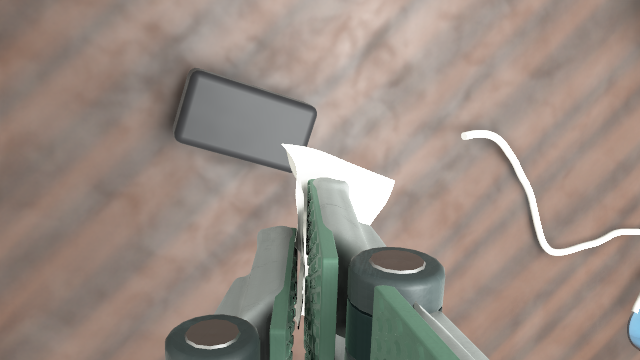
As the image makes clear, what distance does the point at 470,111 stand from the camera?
18.11 inches

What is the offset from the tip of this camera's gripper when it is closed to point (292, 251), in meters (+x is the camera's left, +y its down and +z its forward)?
(0.003, -0.012, -0.004)

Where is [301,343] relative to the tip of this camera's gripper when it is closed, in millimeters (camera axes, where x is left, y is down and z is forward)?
(10, 103, 298)

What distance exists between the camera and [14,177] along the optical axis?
37.8cm

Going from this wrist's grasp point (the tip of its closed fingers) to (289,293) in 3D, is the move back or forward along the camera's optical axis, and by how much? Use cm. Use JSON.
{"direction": "back", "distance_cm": 3.1}

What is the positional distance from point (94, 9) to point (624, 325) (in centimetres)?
55.9

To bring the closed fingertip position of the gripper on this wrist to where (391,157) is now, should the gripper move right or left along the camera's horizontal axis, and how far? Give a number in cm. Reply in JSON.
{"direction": "right", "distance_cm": 6.3}

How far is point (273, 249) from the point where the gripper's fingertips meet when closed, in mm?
16

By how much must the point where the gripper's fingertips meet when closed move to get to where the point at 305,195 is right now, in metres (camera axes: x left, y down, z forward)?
(-0.001, -0.029, 0.017)

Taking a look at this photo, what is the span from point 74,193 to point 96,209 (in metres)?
0.018

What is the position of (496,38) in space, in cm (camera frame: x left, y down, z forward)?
(-14.1, -11.3, 45.0)

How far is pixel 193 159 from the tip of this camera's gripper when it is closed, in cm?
25.5

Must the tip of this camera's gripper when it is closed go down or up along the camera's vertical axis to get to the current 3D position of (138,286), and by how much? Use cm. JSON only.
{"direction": "down", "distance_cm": 4.6}

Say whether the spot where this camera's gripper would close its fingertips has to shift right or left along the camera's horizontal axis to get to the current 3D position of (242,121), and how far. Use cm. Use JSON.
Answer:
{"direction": "left", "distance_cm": 4.6}

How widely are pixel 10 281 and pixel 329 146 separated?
0.810ft

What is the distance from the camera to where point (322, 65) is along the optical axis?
417mm

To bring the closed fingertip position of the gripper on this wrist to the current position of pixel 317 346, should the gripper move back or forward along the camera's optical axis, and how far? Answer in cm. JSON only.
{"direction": "back", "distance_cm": 4.5}

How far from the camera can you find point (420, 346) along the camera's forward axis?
0.089 meters

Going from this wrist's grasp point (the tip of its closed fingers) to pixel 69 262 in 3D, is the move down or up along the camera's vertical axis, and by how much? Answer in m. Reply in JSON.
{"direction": "down", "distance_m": 0.025}

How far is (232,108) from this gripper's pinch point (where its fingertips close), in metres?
0.221
